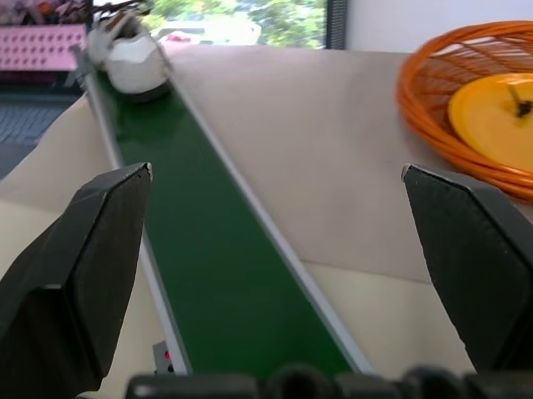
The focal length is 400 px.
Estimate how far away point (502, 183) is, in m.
0.29
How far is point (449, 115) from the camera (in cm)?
40.4
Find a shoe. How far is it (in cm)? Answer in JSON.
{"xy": [121, 45], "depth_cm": 41.7}
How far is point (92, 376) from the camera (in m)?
0.07
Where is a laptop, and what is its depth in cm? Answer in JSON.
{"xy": [18, 25], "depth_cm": 78.0}
